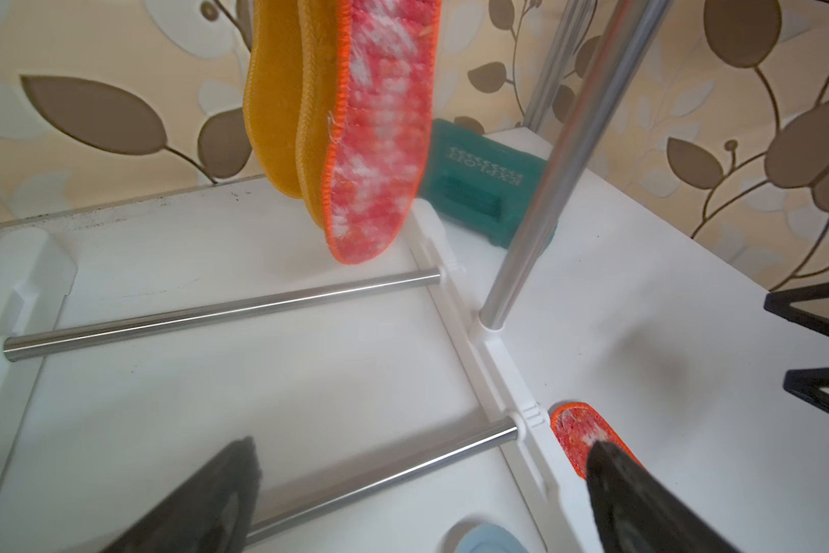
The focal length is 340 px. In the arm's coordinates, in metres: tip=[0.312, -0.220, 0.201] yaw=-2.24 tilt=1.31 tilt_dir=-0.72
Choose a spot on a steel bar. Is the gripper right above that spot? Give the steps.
Steel bar: at (65, 339)
Going straight down, the gripper lands: below the picture
Gap right in the picture ≈ -0.253 m
Gap up in the picture ≈ 0.125 m
Picture right, in the arm's axes = (cos(yaw), sin(yaw)) = (cos(-2.24), sin(-2.24)) = (-0.620, -0.784)
Picture up, in the arm's axes = (-sin(yaw), cos(yaw)) = (0.784, -0.620)
Move = gap right × picture right + gap up × picture up = -0.253 × (-0.620, -0.784) + 0.125 × (0.784, -0.620) = (0.255, 0.121) m
New position = tip + move = (0.312, -0.220) + (0.255, 0.121) = (0.567, -0.099) m
Length of the move = √(0.255² + 0.121²) = 0.282 m
Lined up (within 0.02 m)? 0.282 ≥ 0.02, so no
